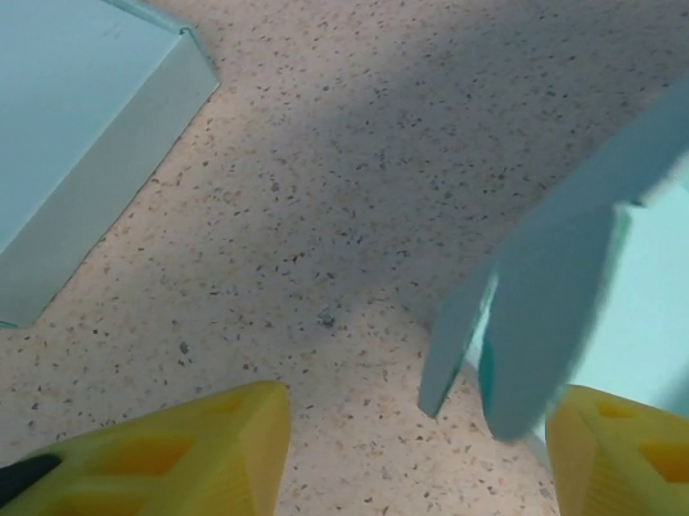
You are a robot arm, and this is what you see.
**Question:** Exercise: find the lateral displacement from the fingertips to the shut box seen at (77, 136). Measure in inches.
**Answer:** left by 5.7

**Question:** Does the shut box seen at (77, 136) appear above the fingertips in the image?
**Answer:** yes

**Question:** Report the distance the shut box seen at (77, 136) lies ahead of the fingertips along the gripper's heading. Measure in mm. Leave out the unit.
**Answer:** 135

